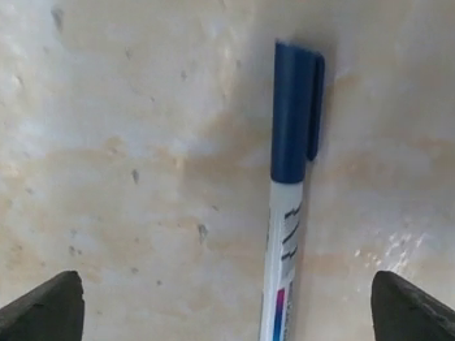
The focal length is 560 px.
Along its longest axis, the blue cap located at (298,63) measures 1.6 inches.
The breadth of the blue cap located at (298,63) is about 0.6 inches.
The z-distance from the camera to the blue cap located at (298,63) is 6.4 inches.
